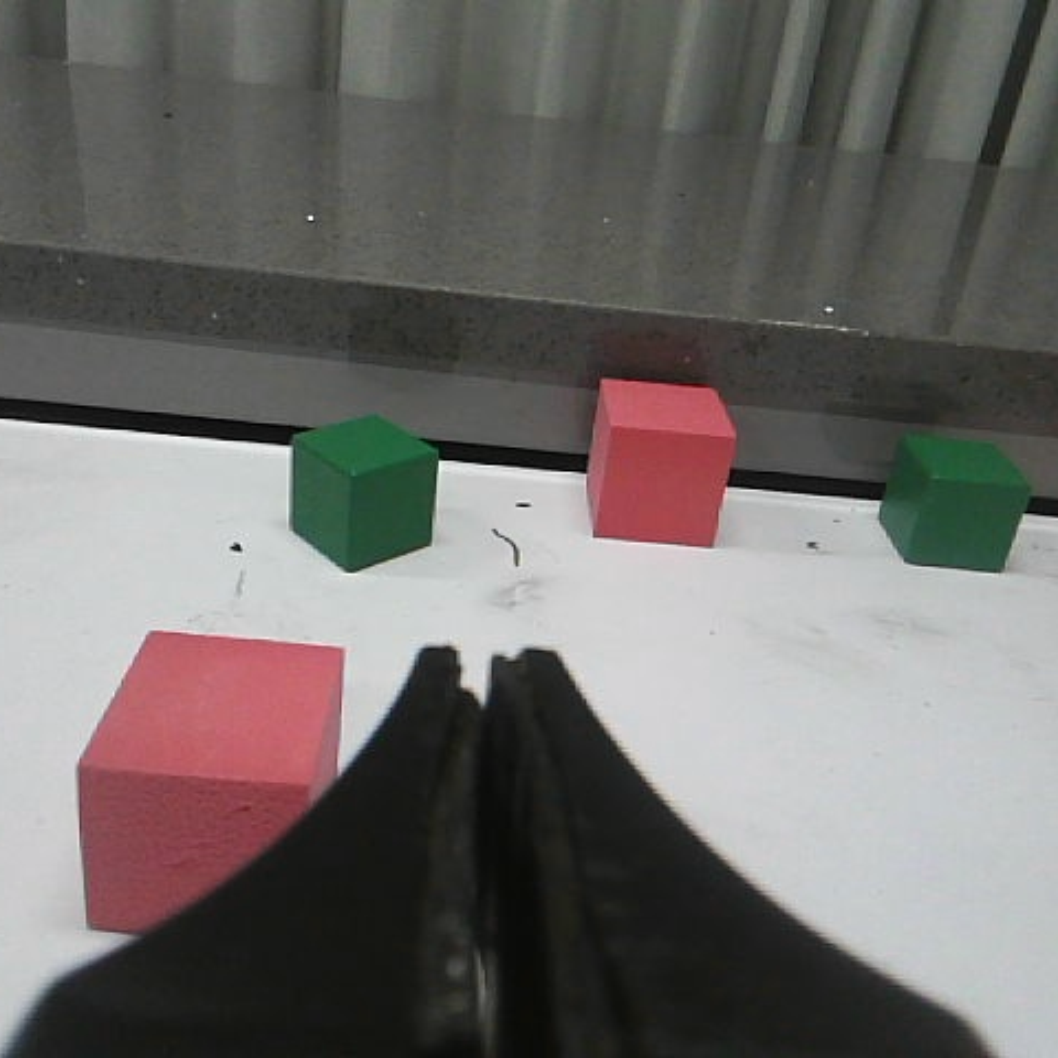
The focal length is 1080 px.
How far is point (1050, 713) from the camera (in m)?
0.43
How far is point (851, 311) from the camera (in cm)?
58.1
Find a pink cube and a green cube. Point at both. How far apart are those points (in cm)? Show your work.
Pink cube: pixel (214, 774), depth ≈ 27.3 cm
Green cube: pixel (953, 501), depth ≈ 51.7 cm
Gap across the image ≈ 29.4 cm
Depth gap = 51.7 - 27.3 = 24.4 cm
Straight-line distance = √(gap across the image² + depth gap²) = √(29.4² + 24.4²) = 38.2 cm
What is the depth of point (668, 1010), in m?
0.06
